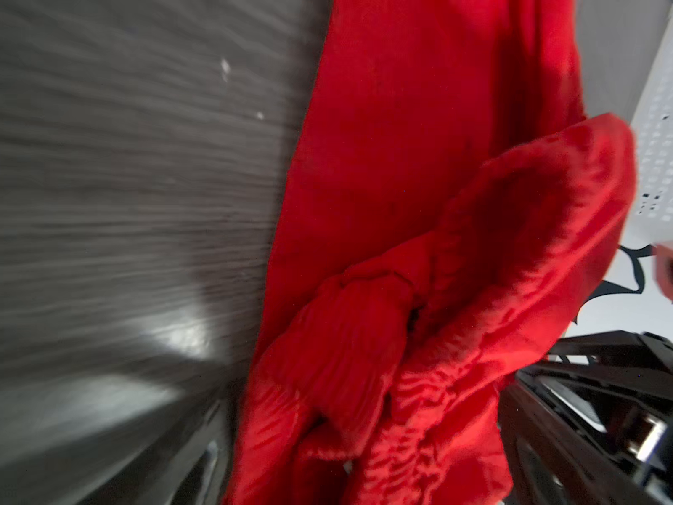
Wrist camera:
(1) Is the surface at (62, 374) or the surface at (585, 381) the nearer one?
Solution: the surface at (62, 374)
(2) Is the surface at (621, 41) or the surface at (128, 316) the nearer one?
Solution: the surface at (128, 316)
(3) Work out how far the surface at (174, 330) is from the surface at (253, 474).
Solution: 4.9 centimetres
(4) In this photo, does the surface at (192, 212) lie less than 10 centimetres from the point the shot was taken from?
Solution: yep
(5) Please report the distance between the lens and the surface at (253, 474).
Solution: 9.3 centimetres
